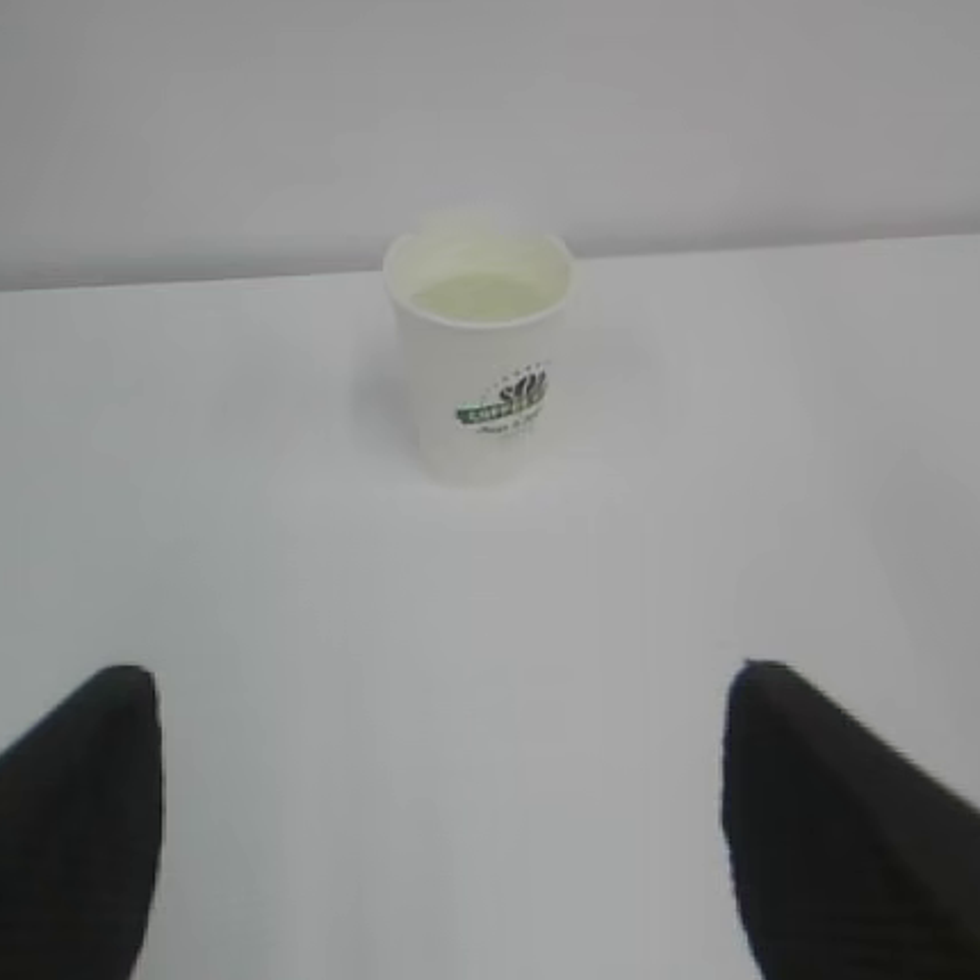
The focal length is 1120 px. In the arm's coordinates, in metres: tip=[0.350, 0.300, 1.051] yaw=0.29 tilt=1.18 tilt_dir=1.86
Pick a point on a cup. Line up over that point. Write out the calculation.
Cup: at (482, 349)
Spot straight below the gripper: below the image
Gap right in the image ~ 0.021 m
Gap up in the image ~ 0.308 m
Image right, in the arm's axes = (cos(yaw), sin(yaw)) = (cos(0.29), sin(0.29)) = (0.958, 0.286)
Image up, in the arm's axes = (-sin(yaw), cos(yaw)) = (-0.286, 0.958)
Move = gap right * image right + gap up * image up = 0.021 * (0.958, 0.286) + 0.308 * (-0.286, 0.958) = (-0.068, 0.301) m
Goal = tip + move = (0.350, 0.300) + (-0.068, 0.301) = (0.282, 0.601) m
Distance to move = sqrt((-0.068)**2 + 0.301**2) = 0.309 m
Lined up to begin with (within 0.02 m)? 0.309 >= 0.02, so no
